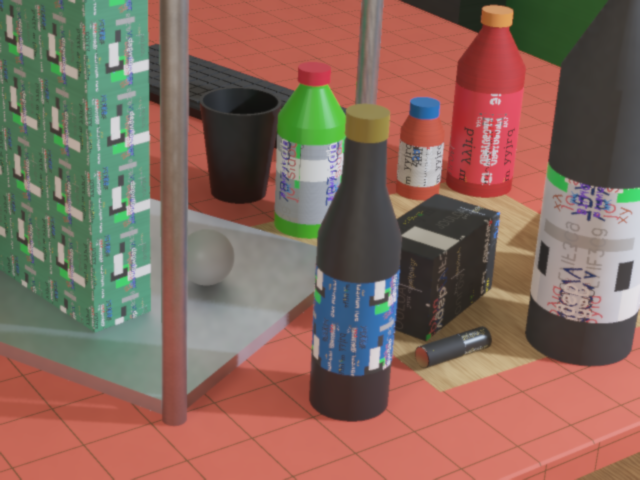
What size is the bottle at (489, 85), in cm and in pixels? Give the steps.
True span ≈ 19.2 cm
Edges: (478, 196), (498, 6)
Span in pixels = √((498 - 478)² + (196 - 6)²) = 191 px
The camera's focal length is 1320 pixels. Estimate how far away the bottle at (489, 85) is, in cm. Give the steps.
Depth = focal length · true span / span in pixels = 1320 · 19.2 / 191 = 132.7 cm
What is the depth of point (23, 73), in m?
1.006
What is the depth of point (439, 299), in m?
1.072
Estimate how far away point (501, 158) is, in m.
1.327
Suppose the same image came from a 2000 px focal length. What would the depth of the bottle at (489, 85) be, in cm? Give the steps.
Depth = focal length · true span / span in pixels = 2000 · 19.2 / 191 = 201.0 cm
